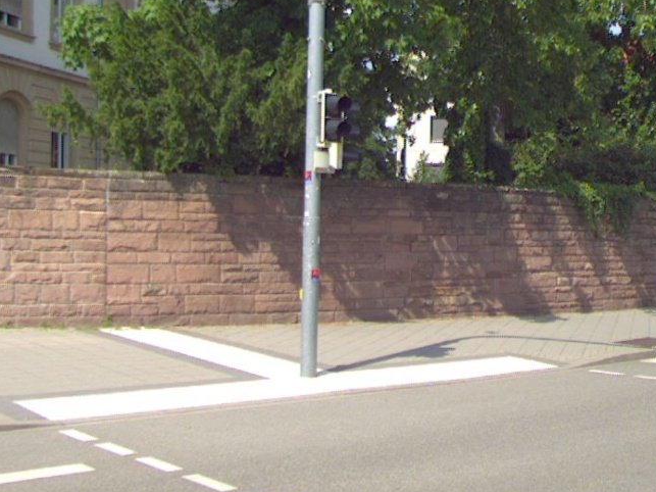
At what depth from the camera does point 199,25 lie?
15.3m

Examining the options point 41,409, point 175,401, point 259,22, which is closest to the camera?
point 41,409

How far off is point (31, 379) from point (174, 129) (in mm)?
5134

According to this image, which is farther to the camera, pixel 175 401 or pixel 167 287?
pixel 167 287

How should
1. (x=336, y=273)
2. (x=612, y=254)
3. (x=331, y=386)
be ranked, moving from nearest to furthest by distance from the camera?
(x=331, y=386), (x=336, y=273), (x=612, y=254)

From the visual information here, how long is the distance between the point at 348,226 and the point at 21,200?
206 inches

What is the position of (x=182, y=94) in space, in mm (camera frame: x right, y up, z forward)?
(-2102, 2114, 14689)

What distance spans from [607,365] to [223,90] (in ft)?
22.2

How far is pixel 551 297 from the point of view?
19.6 metres

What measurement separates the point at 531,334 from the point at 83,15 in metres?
8.88

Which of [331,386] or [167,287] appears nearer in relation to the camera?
[331,386]

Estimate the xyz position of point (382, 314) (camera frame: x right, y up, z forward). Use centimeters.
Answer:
(94, -113, 1742)

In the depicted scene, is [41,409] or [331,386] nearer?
[41,409]

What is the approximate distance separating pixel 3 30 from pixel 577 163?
723 inches

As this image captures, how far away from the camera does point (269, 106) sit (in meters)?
14.5

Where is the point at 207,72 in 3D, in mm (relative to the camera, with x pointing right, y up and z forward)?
(-1707, 2386, 14539)

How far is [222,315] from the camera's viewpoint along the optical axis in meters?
16.2

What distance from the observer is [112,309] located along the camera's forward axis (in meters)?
15.5

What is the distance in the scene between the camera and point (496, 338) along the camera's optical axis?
15.3m

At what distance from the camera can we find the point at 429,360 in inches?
514

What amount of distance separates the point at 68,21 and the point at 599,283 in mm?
11386

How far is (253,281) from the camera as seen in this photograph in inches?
645

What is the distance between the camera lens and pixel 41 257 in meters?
15.2
